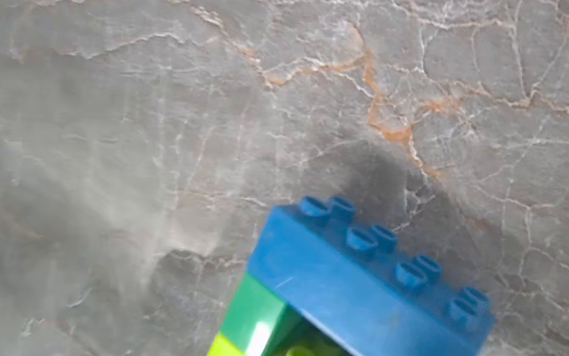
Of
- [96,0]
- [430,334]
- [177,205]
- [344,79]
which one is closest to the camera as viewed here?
[430,334]

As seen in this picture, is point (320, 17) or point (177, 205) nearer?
point (320, 17)

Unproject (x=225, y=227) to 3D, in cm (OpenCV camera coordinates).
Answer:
(-2.0, 1.7, 17.7)

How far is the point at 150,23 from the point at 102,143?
50mm

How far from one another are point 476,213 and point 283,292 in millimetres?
59

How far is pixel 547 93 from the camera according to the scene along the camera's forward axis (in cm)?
11.7

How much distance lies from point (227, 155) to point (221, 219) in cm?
2.2

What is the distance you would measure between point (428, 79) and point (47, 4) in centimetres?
17.6

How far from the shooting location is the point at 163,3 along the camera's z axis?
0.196 meters

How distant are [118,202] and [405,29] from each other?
0.132 m

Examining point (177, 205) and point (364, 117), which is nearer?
point (364, 117)

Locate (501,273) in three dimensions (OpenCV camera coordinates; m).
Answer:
(0.063, 0.026, 0.122)

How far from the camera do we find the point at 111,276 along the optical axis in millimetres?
208

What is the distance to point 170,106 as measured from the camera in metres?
0.192

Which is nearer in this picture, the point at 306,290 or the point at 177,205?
the point at 306,290

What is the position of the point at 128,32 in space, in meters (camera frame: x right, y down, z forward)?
(-0.058, -0.053, 0.205)

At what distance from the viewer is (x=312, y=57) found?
0.159 m

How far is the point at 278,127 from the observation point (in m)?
0.166

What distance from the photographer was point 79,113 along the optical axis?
22.0 cm

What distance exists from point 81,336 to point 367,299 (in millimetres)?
153

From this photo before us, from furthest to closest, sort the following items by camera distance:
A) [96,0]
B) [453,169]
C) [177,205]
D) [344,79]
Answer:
[96,0], [177,205], [344,79], [453,169]

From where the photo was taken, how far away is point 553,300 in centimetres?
11.4

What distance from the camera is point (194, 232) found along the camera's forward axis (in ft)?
0.606
